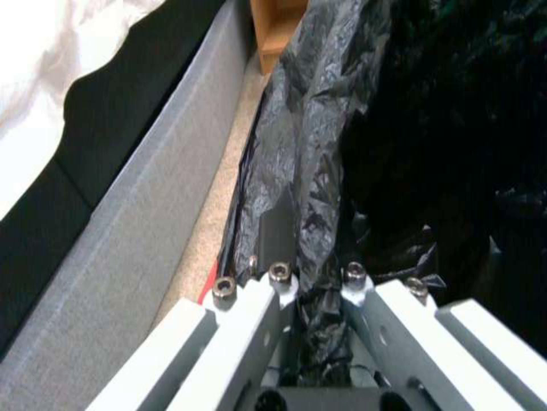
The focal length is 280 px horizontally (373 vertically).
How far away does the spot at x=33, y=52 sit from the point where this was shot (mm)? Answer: Its depth is about 261 mm.
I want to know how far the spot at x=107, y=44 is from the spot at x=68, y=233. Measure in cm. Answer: I get 19.7 cm.
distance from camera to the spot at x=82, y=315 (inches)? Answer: The depth is 14.6 in.
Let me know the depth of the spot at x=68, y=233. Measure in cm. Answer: The depth is 37.5 cm.
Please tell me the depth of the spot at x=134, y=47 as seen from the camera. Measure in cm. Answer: The camera is 48.5 cm from the spot at x=134, y=47.
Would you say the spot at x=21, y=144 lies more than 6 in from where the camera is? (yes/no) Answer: Yes
